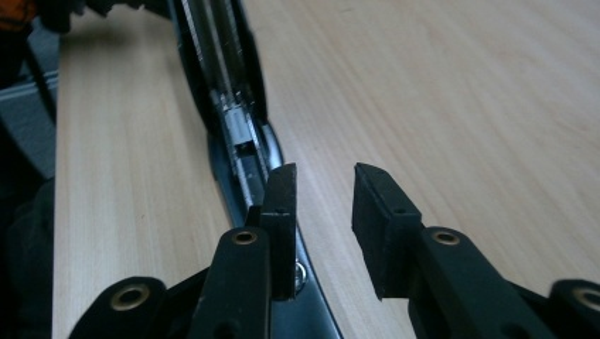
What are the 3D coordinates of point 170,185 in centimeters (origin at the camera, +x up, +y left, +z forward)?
(-1.2, 9.5, 22.7)

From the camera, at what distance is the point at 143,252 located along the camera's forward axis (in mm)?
202

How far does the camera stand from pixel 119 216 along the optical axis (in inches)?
8.42

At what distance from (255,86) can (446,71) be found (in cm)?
19.2

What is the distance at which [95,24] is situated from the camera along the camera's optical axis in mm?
324

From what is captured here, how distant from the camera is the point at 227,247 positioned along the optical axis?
0.07 metres

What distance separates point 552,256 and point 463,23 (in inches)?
9.81

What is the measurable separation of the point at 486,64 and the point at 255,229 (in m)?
0.32

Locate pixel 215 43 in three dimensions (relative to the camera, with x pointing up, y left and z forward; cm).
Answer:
(7.9, 5.2, 19.2)

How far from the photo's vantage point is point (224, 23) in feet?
0.61

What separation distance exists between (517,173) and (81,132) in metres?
0.35

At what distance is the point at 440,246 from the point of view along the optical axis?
6.5 centimetres

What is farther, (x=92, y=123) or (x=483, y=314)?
(x=92, y=123)

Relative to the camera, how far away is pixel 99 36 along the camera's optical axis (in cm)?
31.5

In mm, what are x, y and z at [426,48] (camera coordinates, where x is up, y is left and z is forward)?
(121, -127, 306)

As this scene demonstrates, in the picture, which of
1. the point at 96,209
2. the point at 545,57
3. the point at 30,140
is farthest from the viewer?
the point at 30,140

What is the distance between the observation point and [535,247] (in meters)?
0.20

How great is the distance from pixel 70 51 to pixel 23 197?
0.683ft

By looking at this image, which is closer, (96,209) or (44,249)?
(96,209)

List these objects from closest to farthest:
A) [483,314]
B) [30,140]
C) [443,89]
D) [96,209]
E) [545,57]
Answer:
[483,314], [96,209], [443,89], [545,57], [30,140]

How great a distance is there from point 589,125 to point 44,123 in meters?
1.33

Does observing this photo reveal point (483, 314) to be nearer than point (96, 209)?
Yes

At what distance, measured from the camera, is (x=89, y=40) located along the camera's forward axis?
1.021 ft
